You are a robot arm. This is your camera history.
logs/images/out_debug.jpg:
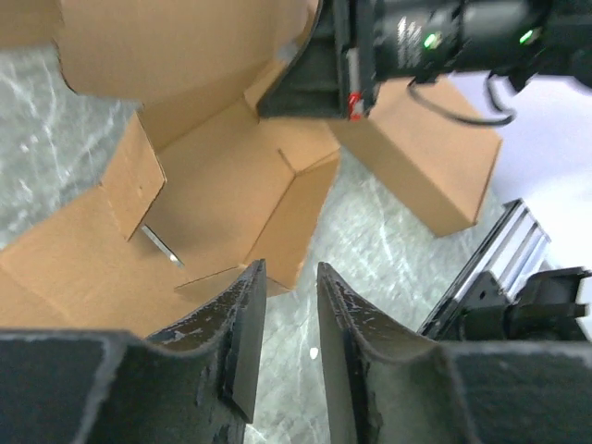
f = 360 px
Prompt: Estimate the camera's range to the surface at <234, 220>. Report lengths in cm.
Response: 25.5 cm

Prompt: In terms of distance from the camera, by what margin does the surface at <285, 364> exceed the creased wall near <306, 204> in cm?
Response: 6.0 cm

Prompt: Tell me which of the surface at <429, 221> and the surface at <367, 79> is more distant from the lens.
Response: The surface at <429, 221>

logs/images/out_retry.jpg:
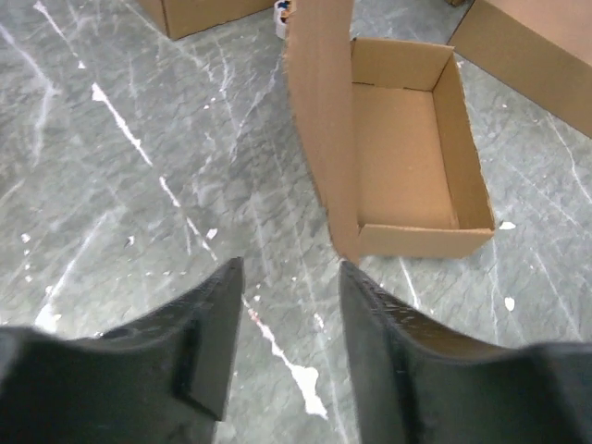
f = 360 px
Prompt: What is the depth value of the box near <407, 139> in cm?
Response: 33.4 cm

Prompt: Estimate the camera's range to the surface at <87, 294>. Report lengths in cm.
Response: 24.4 cm

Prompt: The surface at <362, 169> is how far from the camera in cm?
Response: 31.5 cm

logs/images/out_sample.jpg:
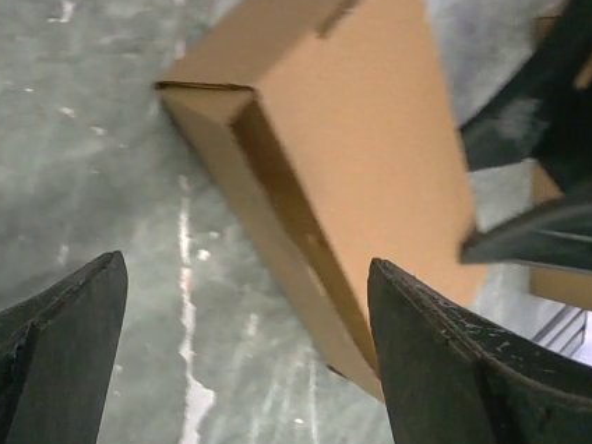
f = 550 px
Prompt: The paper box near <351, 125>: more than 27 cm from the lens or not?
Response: No

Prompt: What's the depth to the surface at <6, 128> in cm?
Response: 14.7 cm

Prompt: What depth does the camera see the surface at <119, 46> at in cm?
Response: 16.9 cm

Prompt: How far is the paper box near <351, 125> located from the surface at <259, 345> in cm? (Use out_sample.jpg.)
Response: 11.6 cm

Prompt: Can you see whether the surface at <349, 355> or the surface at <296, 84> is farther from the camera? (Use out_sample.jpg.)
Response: The surface at <349, 355>

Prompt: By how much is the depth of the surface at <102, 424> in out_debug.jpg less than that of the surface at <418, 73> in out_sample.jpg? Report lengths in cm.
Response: 17.6 cm

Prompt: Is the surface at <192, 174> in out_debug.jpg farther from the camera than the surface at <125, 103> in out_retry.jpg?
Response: No

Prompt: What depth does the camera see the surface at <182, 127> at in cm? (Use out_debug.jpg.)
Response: 23.3 cm

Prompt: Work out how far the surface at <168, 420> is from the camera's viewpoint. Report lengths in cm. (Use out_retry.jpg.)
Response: 7.7 cm

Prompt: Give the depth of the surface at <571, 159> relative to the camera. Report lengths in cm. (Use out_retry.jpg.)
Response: 36.6 cm

